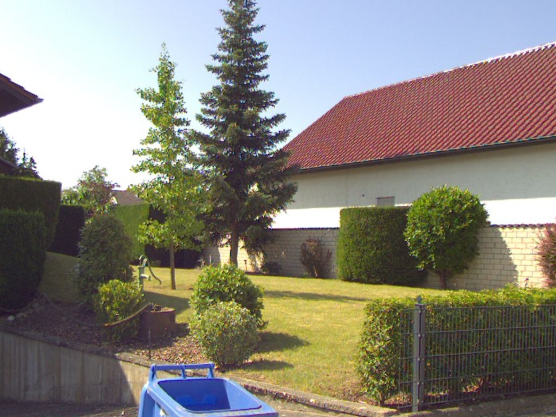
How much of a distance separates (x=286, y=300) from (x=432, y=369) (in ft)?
18.5

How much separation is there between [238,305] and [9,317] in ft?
20.1

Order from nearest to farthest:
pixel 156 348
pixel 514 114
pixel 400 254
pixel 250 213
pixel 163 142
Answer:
pixel 156 348 → pixel 163 142 → pixel 400 254 → pixel 514 114 → pixel 250 213

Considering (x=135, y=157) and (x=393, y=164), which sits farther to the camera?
(x=393, y=164)

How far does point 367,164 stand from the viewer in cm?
2377

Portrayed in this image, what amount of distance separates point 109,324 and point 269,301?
352 centimetres

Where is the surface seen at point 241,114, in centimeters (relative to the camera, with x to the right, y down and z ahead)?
(-128, -304, 2148)

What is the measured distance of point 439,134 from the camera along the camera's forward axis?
2126 cm

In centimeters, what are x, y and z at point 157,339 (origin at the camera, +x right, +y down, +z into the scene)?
(-177, 186, 897)

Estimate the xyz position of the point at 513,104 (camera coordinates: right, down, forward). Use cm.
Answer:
(687, -295, 2067)

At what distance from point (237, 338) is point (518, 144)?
47.2 ft

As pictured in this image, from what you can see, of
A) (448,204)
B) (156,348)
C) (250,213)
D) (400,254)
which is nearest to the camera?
(156,348)

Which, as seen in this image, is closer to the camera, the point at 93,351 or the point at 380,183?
the point at 93,351

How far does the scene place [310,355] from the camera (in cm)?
783

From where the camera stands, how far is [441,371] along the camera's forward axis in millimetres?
6570

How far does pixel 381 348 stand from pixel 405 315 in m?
0.38

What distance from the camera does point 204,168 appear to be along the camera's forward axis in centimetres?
2180

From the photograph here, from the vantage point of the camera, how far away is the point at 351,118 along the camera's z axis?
90.1 feet

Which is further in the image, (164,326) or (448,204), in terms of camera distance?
(448,204)

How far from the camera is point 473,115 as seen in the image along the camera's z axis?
2139 centimetres

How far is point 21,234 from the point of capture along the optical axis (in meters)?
11.6

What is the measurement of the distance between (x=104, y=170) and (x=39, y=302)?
215ft

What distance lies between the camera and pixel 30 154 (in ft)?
191
